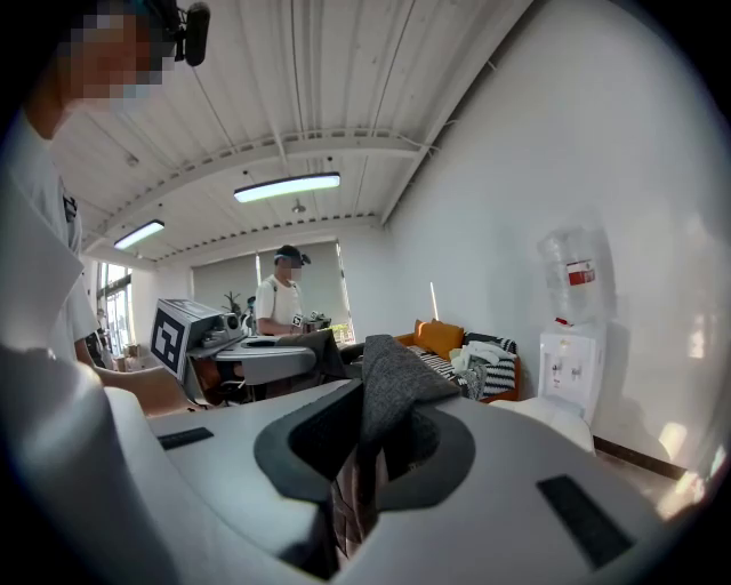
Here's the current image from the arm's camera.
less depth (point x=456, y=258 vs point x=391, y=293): point x=456, y=258
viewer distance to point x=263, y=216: 2.4 metres
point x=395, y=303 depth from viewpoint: 3.1 metres
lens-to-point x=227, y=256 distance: 2.7 metres
